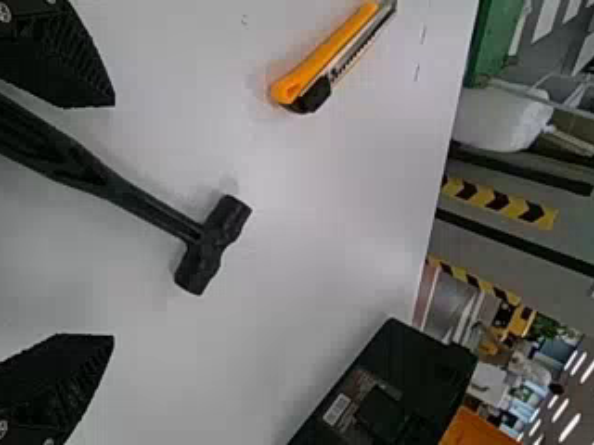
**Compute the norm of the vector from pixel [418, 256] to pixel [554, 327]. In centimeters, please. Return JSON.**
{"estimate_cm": 1080.2}

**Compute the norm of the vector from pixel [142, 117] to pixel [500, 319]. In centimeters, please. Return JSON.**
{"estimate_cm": 1074.9}

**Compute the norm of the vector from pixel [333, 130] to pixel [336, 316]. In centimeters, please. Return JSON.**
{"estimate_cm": 26.9}

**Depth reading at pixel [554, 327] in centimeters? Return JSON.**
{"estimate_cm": 963.2}

